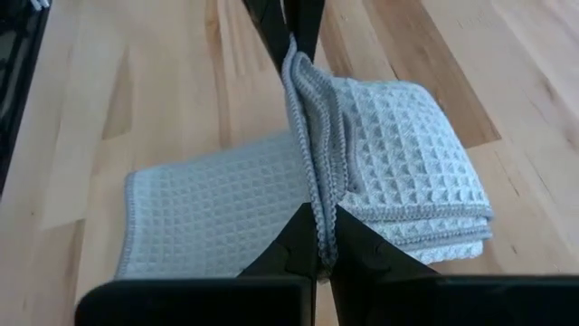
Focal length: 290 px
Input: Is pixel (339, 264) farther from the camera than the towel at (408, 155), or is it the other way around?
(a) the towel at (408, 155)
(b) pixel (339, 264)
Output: (a) the towel at (408, 155)
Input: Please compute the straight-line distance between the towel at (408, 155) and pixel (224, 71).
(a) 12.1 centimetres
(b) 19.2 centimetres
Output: (b) 19.2 centimetres
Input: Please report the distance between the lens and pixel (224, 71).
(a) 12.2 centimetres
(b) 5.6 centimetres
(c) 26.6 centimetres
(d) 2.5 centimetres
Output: (c) 26.6 centimetres
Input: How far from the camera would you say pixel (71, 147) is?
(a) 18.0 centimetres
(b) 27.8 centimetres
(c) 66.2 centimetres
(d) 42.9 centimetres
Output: (b) 27.8 centimetres
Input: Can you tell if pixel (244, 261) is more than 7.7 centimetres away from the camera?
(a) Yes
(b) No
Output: (a) Yes
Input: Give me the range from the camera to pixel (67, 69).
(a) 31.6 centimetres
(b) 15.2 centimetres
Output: (a) 31.6 centimetres
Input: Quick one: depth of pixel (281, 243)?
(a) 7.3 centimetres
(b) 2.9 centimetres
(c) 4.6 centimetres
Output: (a) 7.3 centimetres
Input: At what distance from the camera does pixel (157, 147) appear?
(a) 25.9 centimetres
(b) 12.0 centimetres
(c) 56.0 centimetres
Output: (a) 25.9 centimetres
